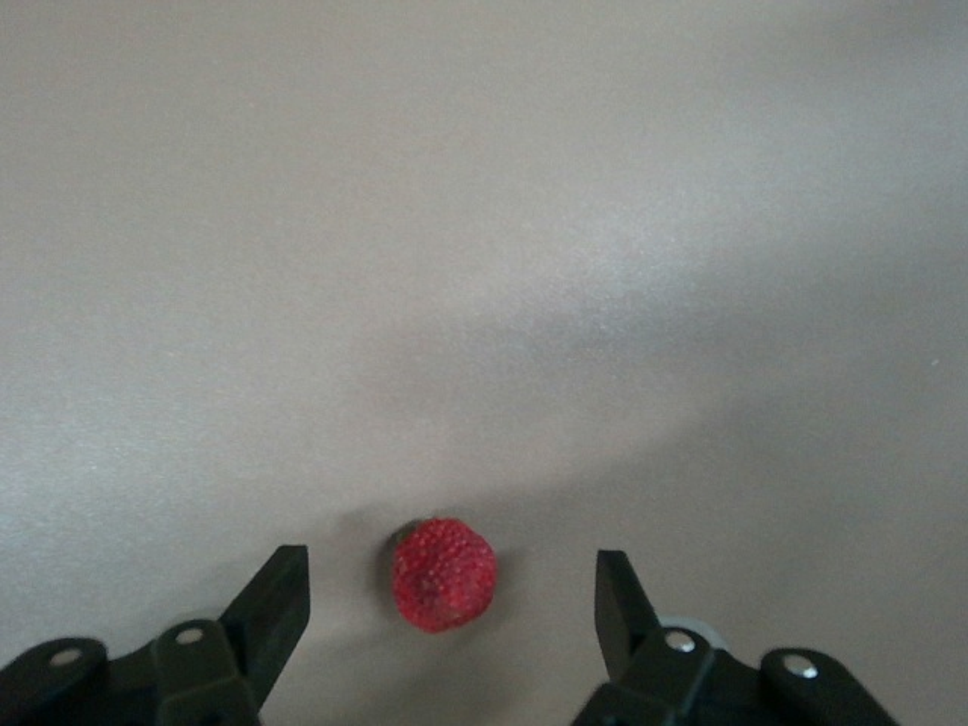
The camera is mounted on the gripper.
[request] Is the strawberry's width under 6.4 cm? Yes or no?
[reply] Yes.
